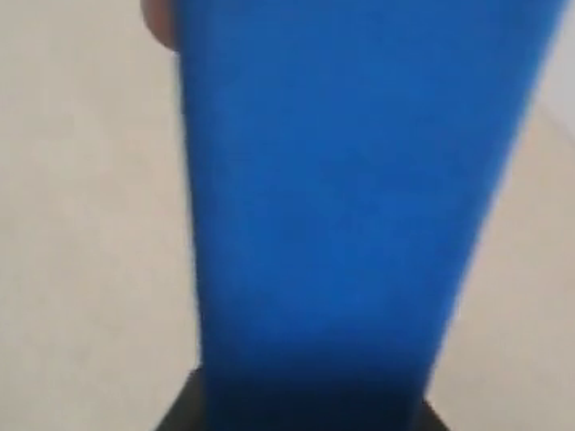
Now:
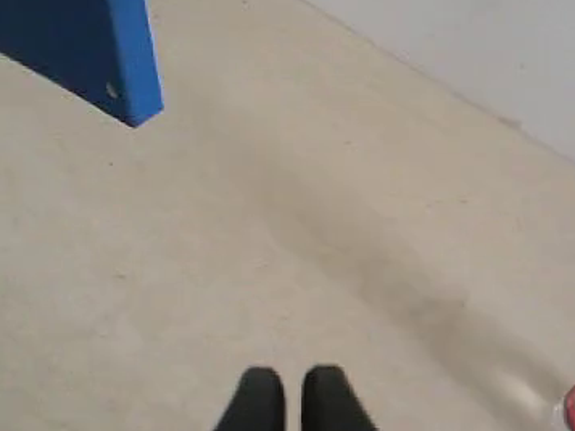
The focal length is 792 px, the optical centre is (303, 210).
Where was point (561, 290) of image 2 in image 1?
out of view
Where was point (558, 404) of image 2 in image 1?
out of view
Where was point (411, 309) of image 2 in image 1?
out of view
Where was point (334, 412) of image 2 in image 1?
on the gripper
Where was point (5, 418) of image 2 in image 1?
out of view
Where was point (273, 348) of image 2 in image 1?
out of view
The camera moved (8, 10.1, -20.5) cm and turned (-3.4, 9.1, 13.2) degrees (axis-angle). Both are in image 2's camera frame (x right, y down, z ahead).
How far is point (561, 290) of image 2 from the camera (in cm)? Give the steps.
In image 1: out of view, so can't triangulate
Depth by eye ≈ 63.9 cm
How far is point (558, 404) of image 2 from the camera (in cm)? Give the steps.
In image 1: out of view, so can't triangulate
Depth by eye ≈ 56.8 cm
